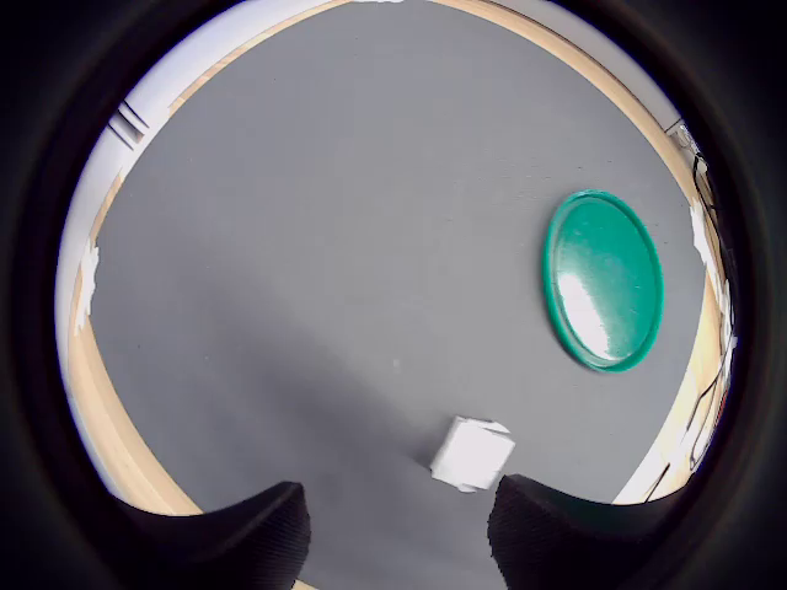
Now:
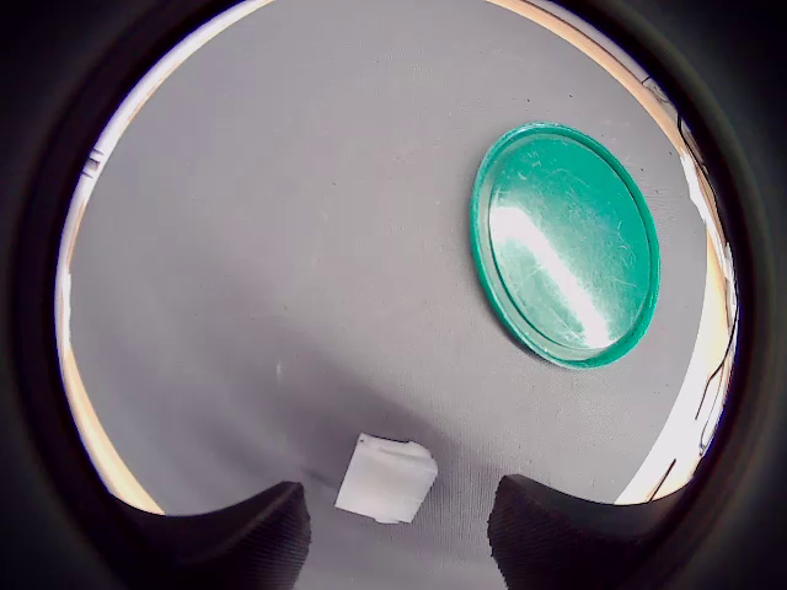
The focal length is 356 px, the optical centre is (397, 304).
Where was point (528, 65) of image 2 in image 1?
[581, 131]
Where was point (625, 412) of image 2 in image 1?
[632, 411]
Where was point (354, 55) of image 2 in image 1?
[453, 102]
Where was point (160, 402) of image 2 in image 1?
[242, 392]
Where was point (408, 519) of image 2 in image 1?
[486, 486]
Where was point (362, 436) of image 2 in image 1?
[458, 418]
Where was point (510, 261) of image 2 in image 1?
[567, 292]
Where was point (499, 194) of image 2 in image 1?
[562, 244]
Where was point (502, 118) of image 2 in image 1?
[564, 182]
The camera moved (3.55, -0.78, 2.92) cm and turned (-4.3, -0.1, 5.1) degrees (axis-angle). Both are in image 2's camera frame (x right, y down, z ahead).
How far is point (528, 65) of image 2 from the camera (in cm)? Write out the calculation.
Same point in image 1: (581, 131)
Lens distortion: too large to triangulate
Depth ≈ 10.1 cm
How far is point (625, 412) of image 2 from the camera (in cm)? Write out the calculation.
Same point in image 1: (632, 411)
Lens distortion: too large to triangulate
Depth ≈ 9.8 cm
